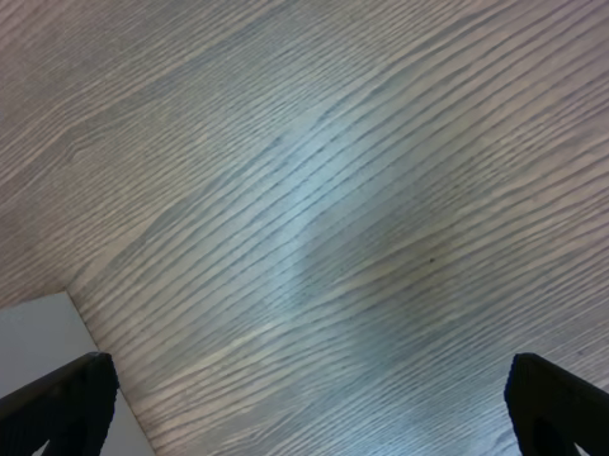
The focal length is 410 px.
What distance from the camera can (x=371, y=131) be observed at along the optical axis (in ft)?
1.026

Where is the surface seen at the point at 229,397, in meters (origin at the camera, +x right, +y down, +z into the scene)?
(-0.062, 0.138, 0.336)

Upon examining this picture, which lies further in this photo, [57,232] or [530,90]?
[57,232]

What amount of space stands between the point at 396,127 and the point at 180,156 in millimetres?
171

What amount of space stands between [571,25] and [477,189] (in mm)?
134

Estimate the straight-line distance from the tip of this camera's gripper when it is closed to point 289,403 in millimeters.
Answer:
259

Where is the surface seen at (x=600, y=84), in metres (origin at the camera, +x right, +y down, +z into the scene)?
(0.213, -0.104, 0.293)

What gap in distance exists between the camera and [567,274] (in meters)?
0.302

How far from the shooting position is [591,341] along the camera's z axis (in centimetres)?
30.3

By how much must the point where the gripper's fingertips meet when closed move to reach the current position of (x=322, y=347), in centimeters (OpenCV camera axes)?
(1.5, 6.0, 23.0)

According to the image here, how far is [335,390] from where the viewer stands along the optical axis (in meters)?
0.326

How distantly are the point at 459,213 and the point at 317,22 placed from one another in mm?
182

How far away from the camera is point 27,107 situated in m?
0.344

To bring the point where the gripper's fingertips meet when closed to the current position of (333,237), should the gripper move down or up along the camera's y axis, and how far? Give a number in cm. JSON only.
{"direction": "up", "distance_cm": 2.7}

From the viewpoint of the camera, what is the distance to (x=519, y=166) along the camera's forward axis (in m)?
0.302

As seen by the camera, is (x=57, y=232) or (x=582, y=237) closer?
(x=582, y=237)

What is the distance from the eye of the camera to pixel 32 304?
1.016 feet

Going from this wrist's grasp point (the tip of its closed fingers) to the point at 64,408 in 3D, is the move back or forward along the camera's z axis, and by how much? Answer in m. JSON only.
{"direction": "back", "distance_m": 0.018}

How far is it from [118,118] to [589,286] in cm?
38.7

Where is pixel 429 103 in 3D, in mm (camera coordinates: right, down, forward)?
(94, -94, 307)

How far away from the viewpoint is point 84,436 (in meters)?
0.084

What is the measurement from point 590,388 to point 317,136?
26.8cm

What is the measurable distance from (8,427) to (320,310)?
0.269 m

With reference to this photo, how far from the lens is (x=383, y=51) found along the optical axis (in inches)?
12.16
